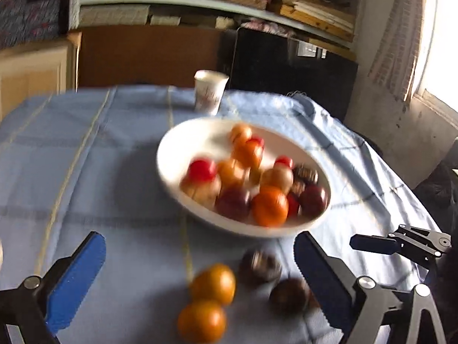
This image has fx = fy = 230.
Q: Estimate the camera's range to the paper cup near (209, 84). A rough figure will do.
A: Roughly 456mm
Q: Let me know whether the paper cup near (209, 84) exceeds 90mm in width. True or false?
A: False
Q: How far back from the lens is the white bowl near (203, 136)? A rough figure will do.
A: Roughly 382mm
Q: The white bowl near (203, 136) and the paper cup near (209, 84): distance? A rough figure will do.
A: Roughly 144mm
